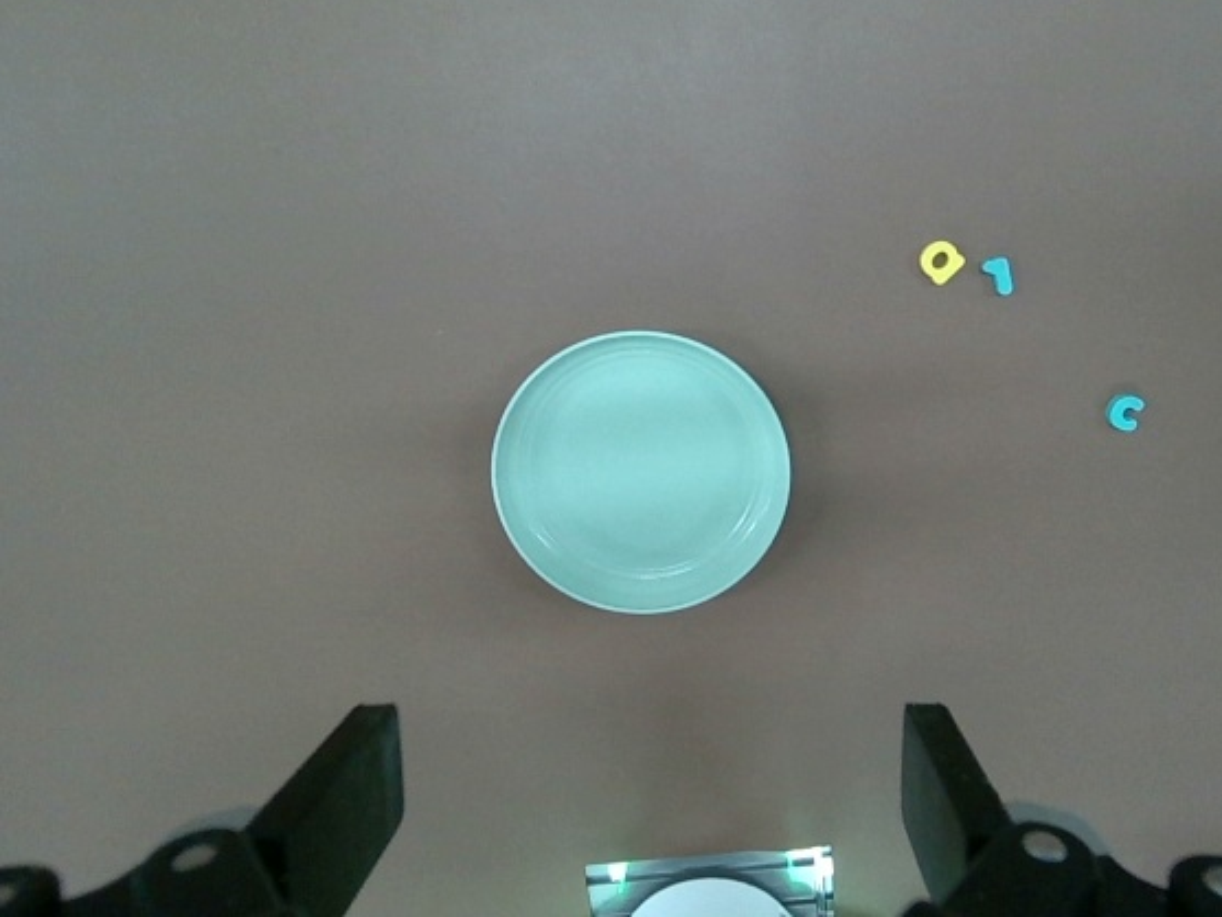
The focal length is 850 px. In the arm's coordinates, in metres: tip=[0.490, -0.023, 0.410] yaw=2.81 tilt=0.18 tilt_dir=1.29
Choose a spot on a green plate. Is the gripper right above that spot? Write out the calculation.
Green plate: pixel (639, 474)
Going straight down, the gripper lands at: (686, 334)
Error right in the picture ≈ -0.035 m
Error up in the picture ≈ -0.101 m
Picture right, in the arm's axes = (cos(yaw), sin(yaw)) = (cos(2.81), sin(2.81)) = (-0.946, 0.326)
Picture up, in the arm's axes = (-sin(yaw), cos(yaw)) = (-0.326, -0.946)
Move = error right × picture right + error up × picture up = -0.035 × (-0.946, 0.326) + (-0.101) × (-0.326, -0.946) = (0.066, 0.084) m
New position = tip + move = (0.490, -0.023) + (0.066, 0.084) = (0.556, 0.061) m
Distance to move = √(0.066² + 0.084²) = 0.107 m
Lined up (within 0.02 m)? 0.107 ≥ 0.02, so no
